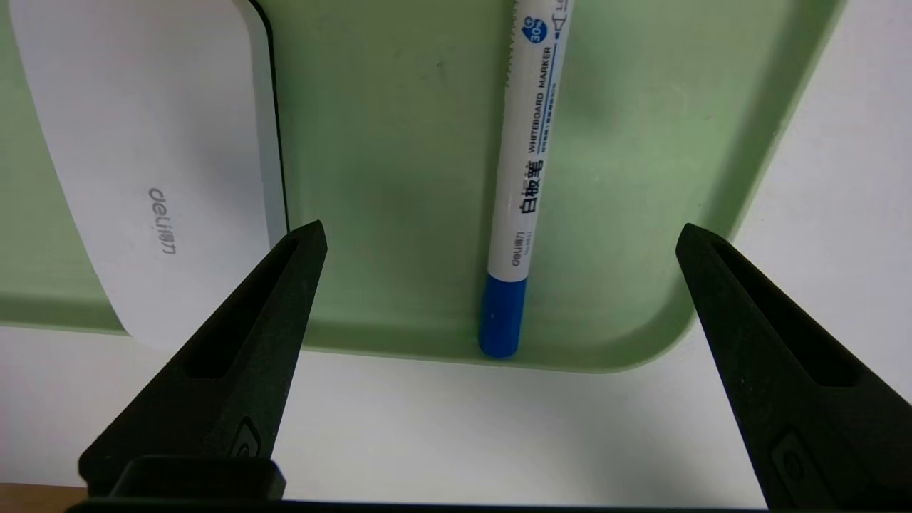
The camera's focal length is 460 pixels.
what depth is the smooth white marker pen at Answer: 13.6 centimeters
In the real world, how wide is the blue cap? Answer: 1.6 centimeters
